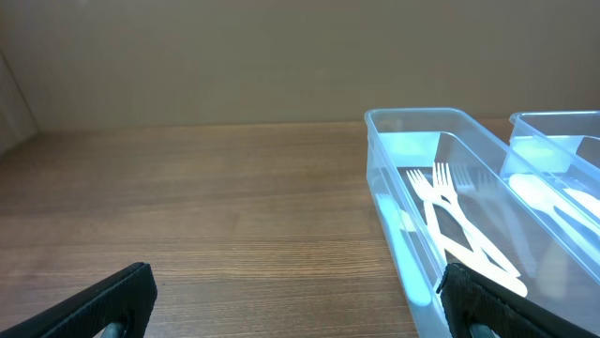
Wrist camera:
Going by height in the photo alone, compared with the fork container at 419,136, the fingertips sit lower.
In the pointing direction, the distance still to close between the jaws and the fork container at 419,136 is 0.329 metres.
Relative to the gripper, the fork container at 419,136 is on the right.
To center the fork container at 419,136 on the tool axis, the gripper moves 0.164 metres to the right and 0.072 metres down.
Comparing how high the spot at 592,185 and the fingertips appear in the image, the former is higher.
